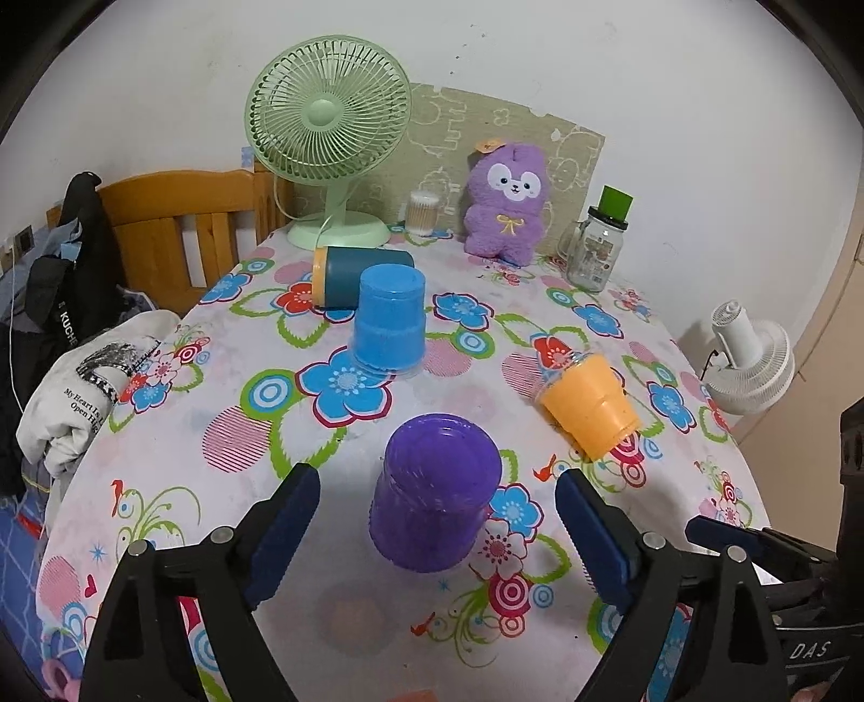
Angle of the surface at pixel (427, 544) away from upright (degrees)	7
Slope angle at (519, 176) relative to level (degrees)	50
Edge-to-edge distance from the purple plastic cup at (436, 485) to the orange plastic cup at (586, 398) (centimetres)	12
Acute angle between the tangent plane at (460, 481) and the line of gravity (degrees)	84
